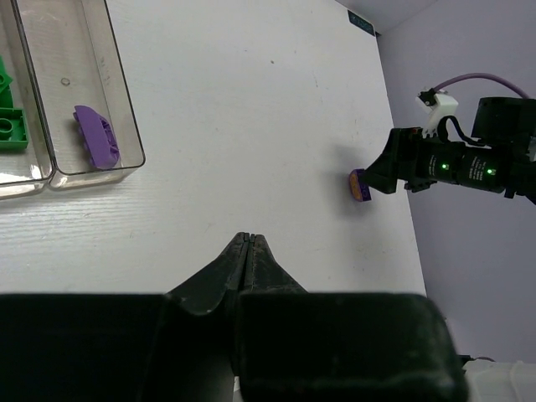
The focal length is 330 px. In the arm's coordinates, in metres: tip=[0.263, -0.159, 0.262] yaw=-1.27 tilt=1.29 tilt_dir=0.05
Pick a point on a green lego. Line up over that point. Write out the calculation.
Green lego: pixel (13, 138)
Spot straight below the gripper: (95, 276)
Error right in the picture ≈ -0.093 m
Error up in the picture ≈ 0.117 m
Picture right, in the arm's axes = (cos(yaw), sin(yaw)) = (cos(-1.27), sin(-1.27)) = (0.296, -0.955)
Picture up, in the arm's axes = (-sin(yaw), cos(yaw)) = (0.955, 0.296)
Move = error right × picture right + error up × picture up = -0.093 × (0.296, -0.955) + 0.117 × (0.955, 0.296) = (0.084, 0.123) m
New position = tip + move = (0.263, -0.159) + (0.084, 0.123) = (0.347, -0.036) m
Length of the move = √(0.084² + 0.123²) = 0.149 m
Lined up to begin with (within 0.02 m)? 0.149 ≥ 0.02, so no
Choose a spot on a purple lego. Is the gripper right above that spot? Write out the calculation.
Purple lego: pixel (101, 144)
Spot straight below the gripper: (95, 276)
Error right in the picture ≈ -0.023 m
Error up in the picture ≈ 0.124 m
Picture right, in the arm's axes = (cos(yaw), sin(yaw)) = (cos(-1.27), sin(-1.27)) = (0.296, -0.955)
Picture up, in the arm's axes = (-sin(yaw), cos(yaw)) = (0.955, 0.296)
Move = error right × picture right + error up × picture up = -0.023 × (0.296, -0.955) + 0.124 × (0.955, 0.296) = (0.112, 0.059) m
New position = tip + move = (0.263, -0.159) + (0.112, 0.059) = (0.375, -0.100) m
Length of the move = √(0.112² + 0.059²) = 0.127 m
Lined up (within 0.02 m)? 0.127 ≥ 0.02, so no
